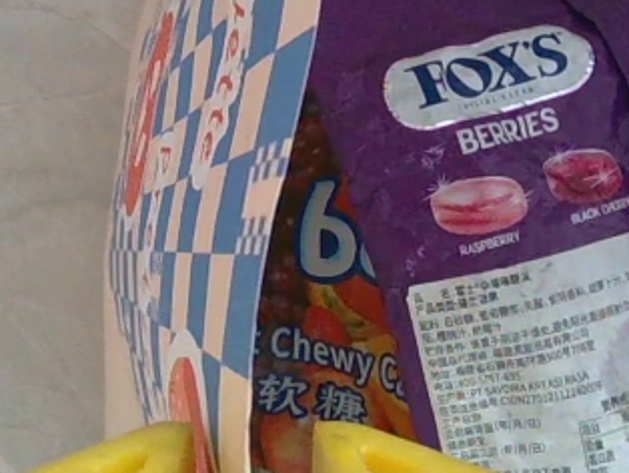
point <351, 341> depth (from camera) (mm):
214
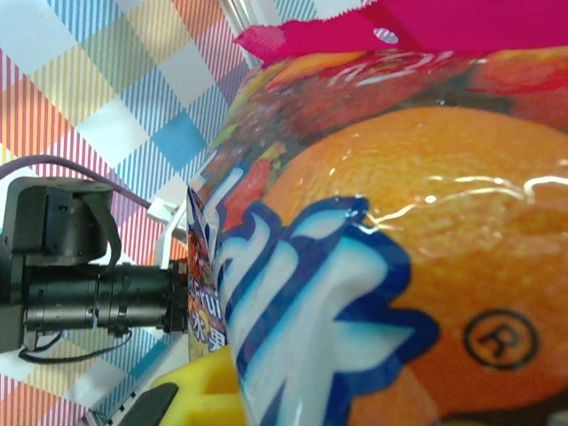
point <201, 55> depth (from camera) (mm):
653
